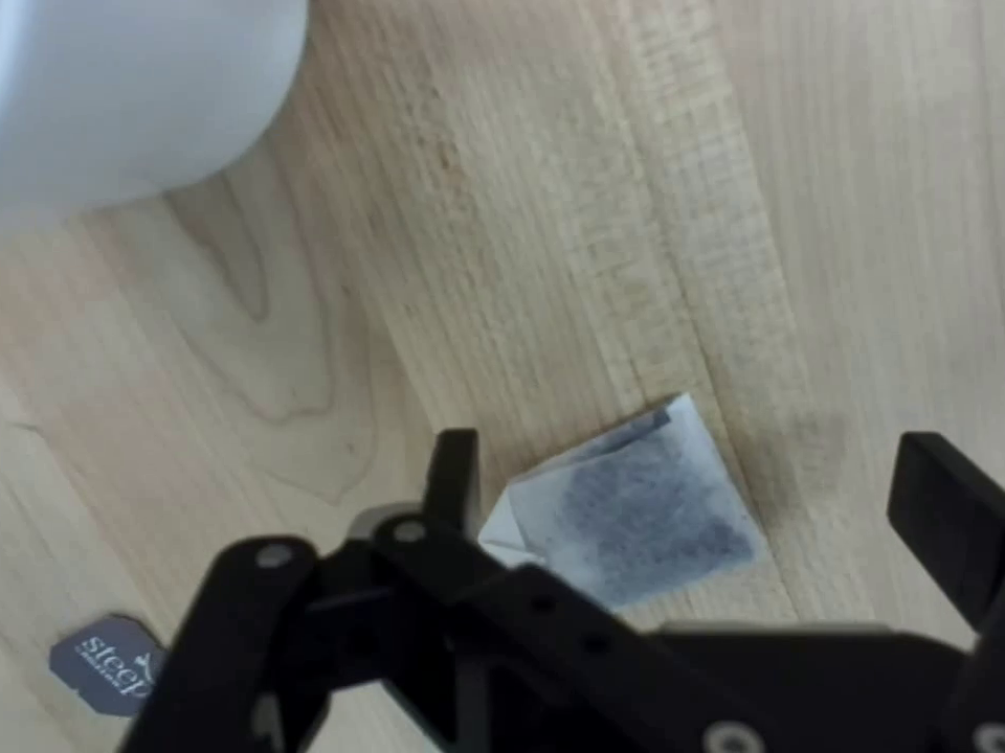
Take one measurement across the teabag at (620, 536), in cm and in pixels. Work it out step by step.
Physical size ≈ 4.1 cm
Edge pixels: (573, 447), (651, 596)
Apparent size = √((651 − 573)² + (596 − 447)²) = 168 px
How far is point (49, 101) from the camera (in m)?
0.073
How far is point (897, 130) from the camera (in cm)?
15.3
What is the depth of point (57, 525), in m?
0.184
